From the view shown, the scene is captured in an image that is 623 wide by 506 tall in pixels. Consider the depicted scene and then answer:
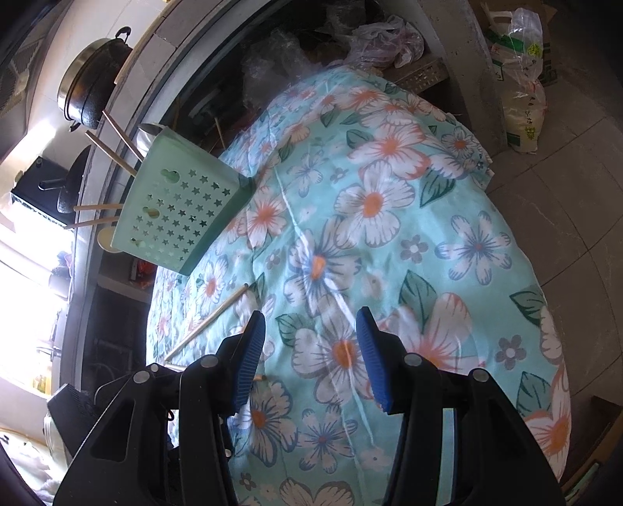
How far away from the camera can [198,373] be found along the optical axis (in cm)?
6.9

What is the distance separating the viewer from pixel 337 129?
221mm

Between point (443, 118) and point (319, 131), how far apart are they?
255mm

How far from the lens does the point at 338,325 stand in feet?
0.474

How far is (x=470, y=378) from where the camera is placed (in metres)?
0.062

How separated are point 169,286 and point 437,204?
42.1 cm

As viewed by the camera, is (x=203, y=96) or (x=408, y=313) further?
(x=203, y=96)

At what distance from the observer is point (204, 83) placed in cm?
60.7

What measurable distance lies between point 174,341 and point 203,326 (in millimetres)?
119

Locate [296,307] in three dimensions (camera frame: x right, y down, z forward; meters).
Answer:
(-0.009, 0.035, 0.166)

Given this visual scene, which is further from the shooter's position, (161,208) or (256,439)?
(161,208)

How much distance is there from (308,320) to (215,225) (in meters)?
0.194

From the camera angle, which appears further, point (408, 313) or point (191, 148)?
point (191, 148)

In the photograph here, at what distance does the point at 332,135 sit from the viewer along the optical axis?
0.221m

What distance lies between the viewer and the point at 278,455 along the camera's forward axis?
0.123 meters

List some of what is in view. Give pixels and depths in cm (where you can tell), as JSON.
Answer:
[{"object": "dark wok", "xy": [94, 82]}, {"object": "floral tablecloth", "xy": [389, 234], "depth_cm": 14.7}, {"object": "table", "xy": [376, 259], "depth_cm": 14.6}]

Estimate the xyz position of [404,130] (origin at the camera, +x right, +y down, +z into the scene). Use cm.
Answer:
(8.1, -10.6, 16.9)

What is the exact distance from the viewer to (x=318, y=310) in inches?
6.13
